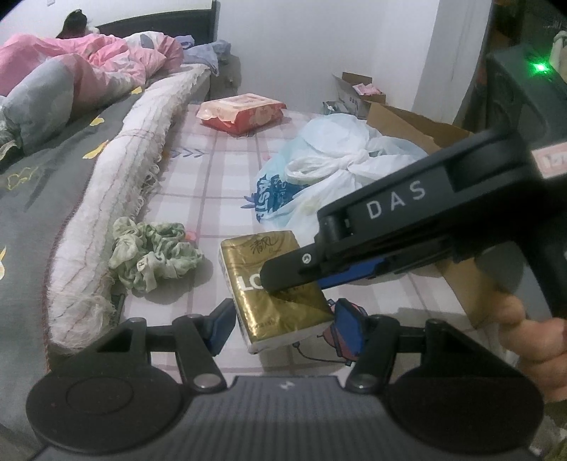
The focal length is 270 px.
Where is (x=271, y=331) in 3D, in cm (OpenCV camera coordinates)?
(-0.8, 4.6, 12.9)

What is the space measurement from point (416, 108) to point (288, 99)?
958 millimetres

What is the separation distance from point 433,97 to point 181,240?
1.804m

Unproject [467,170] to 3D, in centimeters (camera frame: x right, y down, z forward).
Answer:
(5.3, -2.1, 6.3)

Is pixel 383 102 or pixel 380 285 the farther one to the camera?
pixel 383 102

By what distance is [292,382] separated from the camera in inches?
2.37

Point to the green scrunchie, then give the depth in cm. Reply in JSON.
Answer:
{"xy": [156, 255], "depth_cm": 20.2}

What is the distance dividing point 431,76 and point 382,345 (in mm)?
1826

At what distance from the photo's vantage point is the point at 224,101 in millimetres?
489

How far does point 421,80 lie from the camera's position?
4.197 ft

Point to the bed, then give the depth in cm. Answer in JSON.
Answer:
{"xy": [213, 184], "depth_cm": 34.2}

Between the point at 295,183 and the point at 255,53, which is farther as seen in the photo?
the point at 255,53

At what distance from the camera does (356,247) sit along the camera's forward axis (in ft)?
0.283

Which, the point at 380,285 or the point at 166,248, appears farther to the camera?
the point at 380,285

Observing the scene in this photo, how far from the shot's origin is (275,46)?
1519mm

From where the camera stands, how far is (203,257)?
0.249 meters

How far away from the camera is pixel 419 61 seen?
1.247 metres

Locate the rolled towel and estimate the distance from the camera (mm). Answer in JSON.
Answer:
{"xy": [117, 199], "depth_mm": 233}

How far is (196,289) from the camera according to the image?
221mm

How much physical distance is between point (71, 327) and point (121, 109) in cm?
54.7
